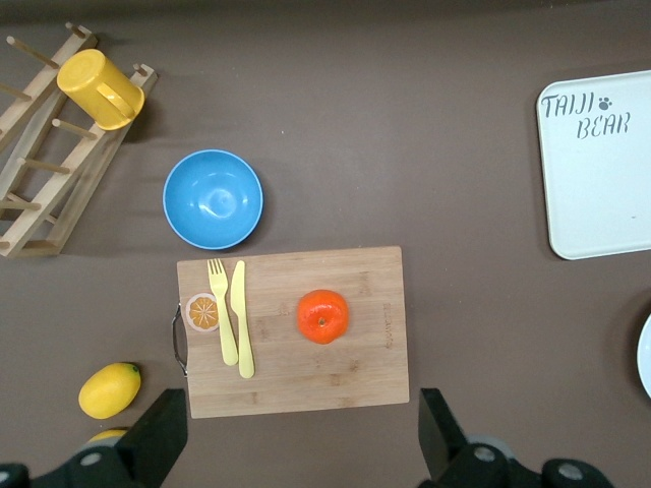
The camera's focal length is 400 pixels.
Question: From fingertips to the wooden cutting board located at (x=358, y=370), what's the distance?
Answer: 44.2 cm

